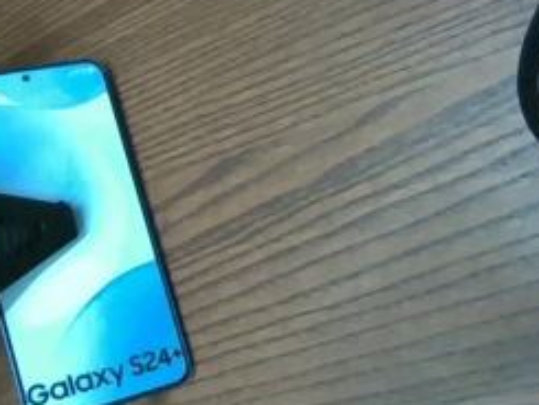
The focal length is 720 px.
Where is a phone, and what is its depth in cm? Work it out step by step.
Location: (93, 326)
Endpoints: (21, 70), (112, 404)
Size in pixels = sqrt((112 - 21)^2 + (404 - 70)^2) = 346 px
Physical size ≈ 15.9 cm
Distance from the camera = focal length * physical size / size in pixels = 720 * 15.9 / 346 = 33.1 cm
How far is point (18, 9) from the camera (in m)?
0.375
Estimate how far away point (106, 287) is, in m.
0.324
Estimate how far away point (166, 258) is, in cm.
33.4
